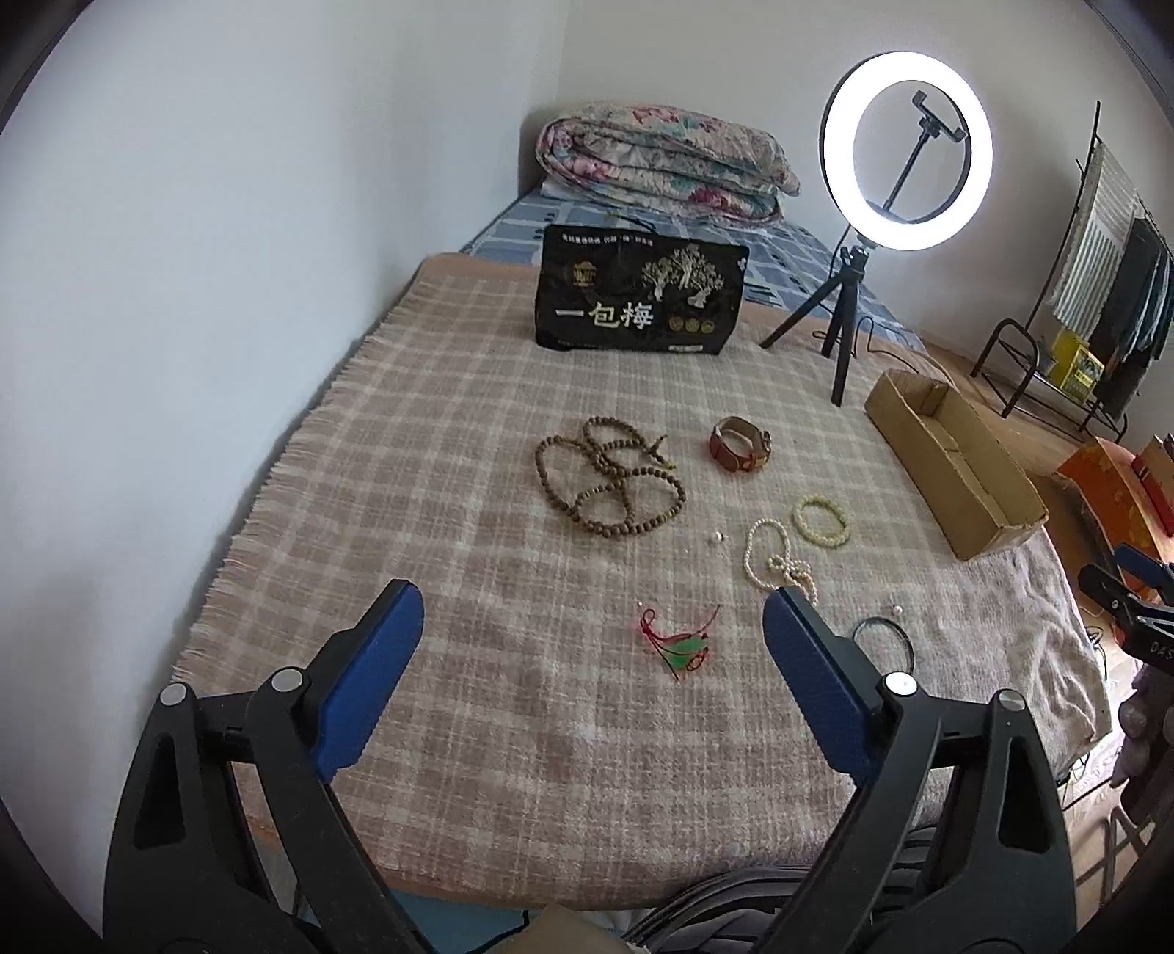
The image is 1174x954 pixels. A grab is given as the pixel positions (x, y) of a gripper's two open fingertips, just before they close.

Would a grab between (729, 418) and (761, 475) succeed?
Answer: Yes

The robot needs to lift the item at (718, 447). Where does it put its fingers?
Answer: [[702, 428], [776, 465]]

